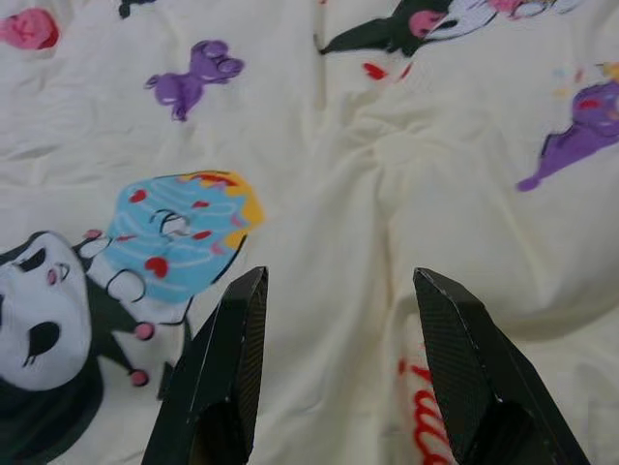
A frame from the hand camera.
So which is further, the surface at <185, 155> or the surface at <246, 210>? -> surface at <185, 155>
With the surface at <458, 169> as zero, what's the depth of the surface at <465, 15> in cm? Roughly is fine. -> 11
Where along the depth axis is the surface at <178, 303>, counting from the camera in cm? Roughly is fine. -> 24
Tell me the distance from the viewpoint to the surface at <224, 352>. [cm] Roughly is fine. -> 8
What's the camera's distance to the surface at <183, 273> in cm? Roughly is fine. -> 25
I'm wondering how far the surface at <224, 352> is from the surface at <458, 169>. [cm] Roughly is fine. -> 22
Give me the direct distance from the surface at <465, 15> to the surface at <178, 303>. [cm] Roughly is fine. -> 35
